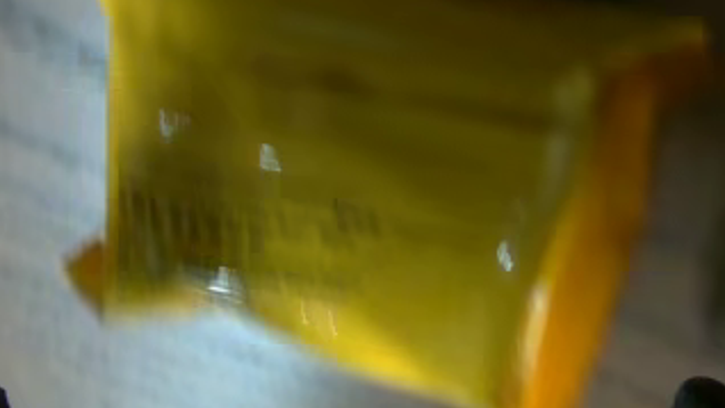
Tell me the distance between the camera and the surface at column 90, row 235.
About 123 mm

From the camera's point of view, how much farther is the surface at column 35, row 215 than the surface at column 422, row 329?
About 39 mm

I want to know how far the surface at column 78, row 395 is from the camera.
About 142 mm

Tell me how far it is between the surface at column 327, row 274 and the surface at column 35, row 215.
About 66 mm

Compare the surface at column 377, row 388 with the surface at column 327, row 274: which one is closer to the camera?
The surface at column 327, row 274

